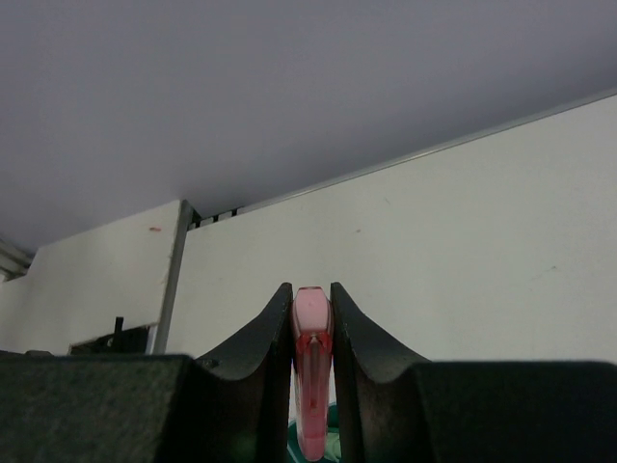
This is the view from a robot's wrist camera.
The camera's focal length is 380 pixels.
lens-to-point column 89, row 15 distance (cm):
35.3
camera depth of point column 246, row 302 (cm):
41.1
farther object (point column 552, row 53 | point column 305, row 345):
point column 552, row 53
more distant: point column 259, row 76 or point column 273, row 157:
point column 273, row 157
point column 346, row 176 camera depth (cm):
49.0
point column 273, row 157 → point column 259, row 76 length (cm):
11.2
